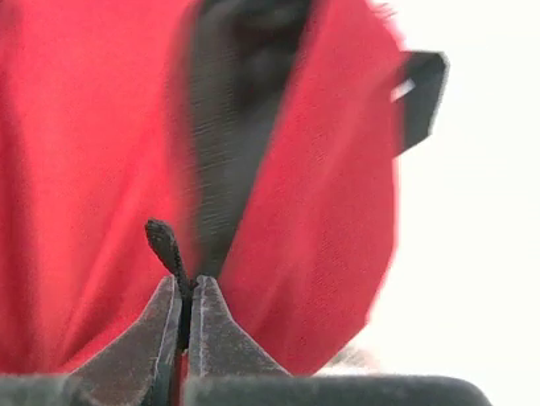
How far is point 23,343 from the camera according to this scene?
0.781 ft

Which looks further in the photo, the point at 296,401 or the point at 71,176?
the point at 71,176

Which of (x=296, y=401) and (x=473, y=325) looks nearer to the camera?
(x=296, y=401)

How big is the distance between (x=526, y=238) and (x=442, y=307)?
0.050 metres

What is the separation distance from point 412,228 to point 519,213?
0.048 m

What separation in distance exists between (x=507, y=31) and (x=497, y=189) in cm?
8.0

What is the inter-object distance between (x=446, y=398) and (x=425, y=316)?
0.237 meters

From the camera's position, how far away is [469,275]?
0.257m

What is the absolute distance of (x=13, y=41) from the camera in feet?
0.865

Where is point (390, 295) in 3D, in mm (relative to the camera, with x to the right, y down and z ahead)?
(59, 46, 263)

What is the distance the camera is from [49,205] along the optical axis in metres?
0.241

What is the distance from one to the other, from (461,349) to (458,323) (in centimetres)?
1.2

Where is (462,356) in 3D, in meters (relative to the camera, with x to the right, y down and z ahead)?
(0.090, 0.073, 0.251)

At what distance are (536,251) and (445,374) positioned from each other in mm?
71

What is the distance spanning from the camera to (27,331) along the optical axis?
0.238 meters

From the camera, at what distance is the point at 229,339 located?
9.6 cm

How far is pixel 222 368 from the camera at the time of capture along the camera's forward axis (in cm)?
8.2

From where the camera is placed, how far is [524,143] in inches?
10.29

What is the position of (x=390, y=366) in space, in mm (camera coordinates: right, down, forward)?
(58, 80, 257)

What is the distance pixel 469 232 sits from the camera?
0.260 meters
